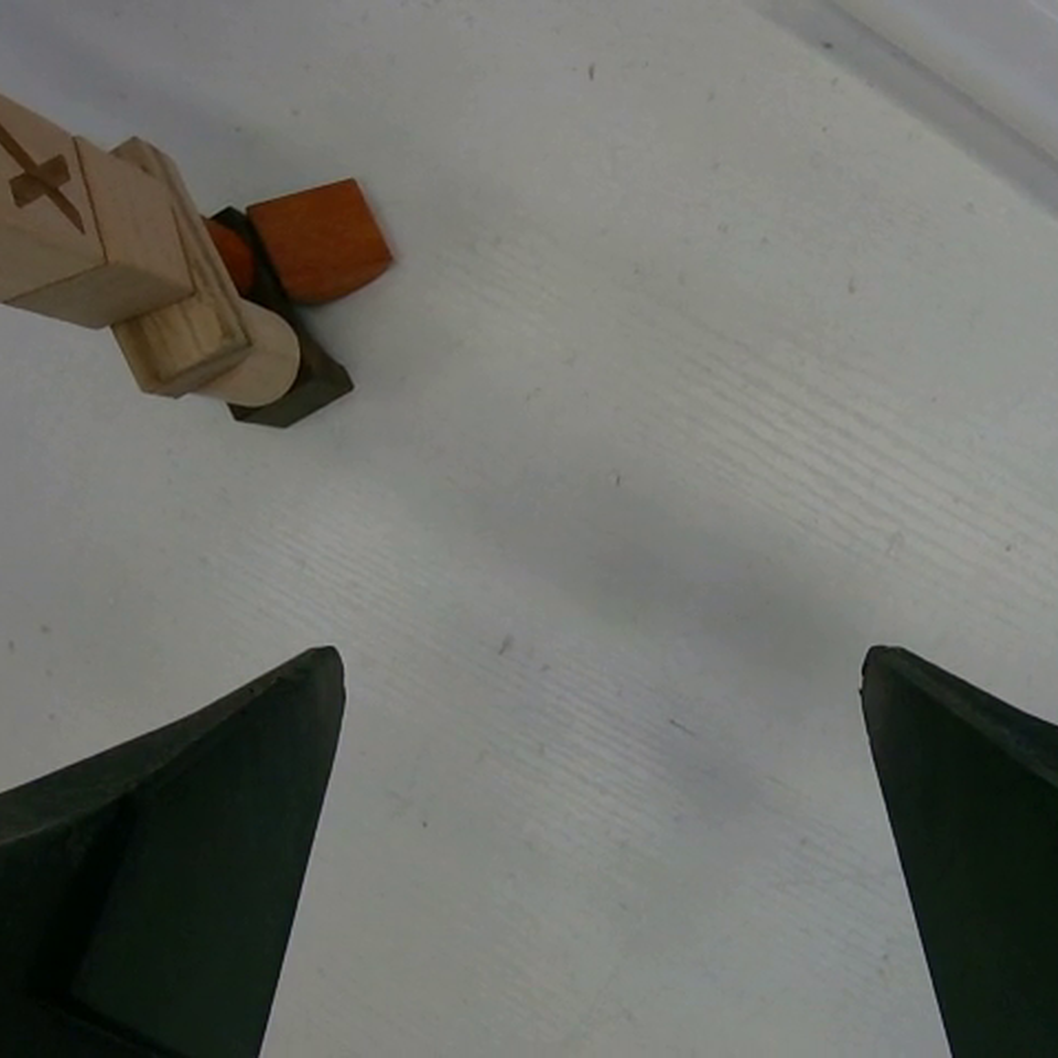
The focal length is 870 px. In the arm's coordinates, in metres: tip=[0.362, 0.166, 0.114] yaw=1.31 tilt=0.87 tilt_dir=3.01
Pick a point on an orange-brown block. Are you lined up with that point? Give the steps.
Orange-brown block: at (320, 232)
Going straight down, the gripper lands at: (669, 594)
Offset right in the picture: about -0.108 m
Offset up in the picture: about 0.113 m
Picture right, in the arm's axes = (cos(yaw), sin(yaw)) = (cos(1.31), sin(1.31)) = (0.258, 0.966)
Picture up, in the arm's axes = (-sin(yaw), cos(yaw)) = (-0.966, 0.258)
Move = offset right * picture right + offset up * picture up = -0.108 * (0.258, 0.966) + 0.113 * (-0.966, 0.258) = (-0.137, -0.075) m
Goal = tip + move = (0.362, 0.166) + (-0.137, -0.075) = (0.225, 0.091) m
Distance to move = sqrt((-0.137)^2 + (-0.075)^2) = 0.156 m
Lined up (within 0.02 m)? 0.156 >= 0.02, so no
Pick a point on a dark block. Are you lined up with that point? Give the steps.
Dark block: at (325, 380)
Going straight down, the gripper lands at: (669, 594)
Offset right in the picture: about -0.106 m
Offset up in the picture: about 0.067 m
Picture right, in the arm's axes = (cos(yaw), sin(yaw)) = (cos(1.31), sin(1.31)) = (0.258, 0.966)
Picture up, in the arm's axes = (-sin(yaw), cos(yaw)) = (-0.966, 0.258)
Move = offset right * picture right + offset up * picture up = -0.106 * (0.258, 0.966) + 0.067 * (-0.966, 0.258) = (-0.092, -0.085) m
Goal = tip + move = (0.362, 0.166) + (-0.092, -0.085) = (0.270, 0.081) m
Distance to move = sqrt((-0.092)^2 + (-0.085)^2) = 0.125 m
Lined up (within 0.02 m)? 0.125 >= 0.02, so no
